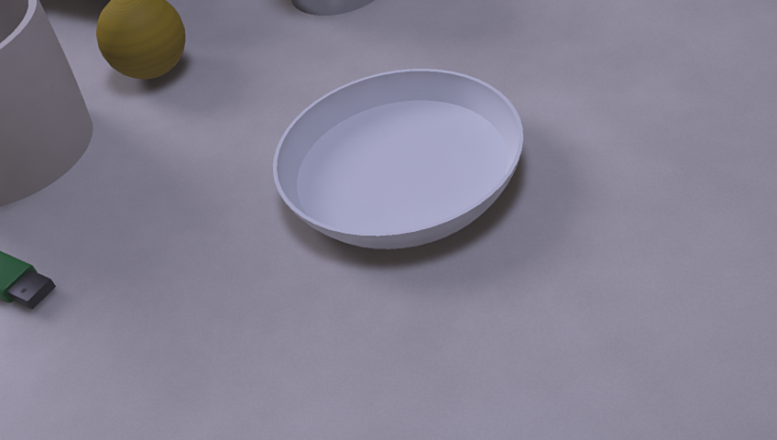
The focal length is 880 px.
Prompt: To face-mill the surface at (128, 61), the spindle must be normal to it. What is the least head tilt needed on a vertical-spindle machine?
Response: ~87 degrees

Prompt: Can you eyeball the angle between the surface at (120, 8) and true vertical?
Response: ~71 degrees

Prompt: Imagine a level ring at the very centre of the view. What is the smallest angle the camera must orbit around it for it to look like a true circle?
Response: ~46 degrees

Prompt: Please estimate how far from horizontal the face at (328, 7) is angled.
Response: ~84 degrees

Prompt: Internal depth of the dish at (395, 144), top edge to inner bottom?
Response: ~11 mm

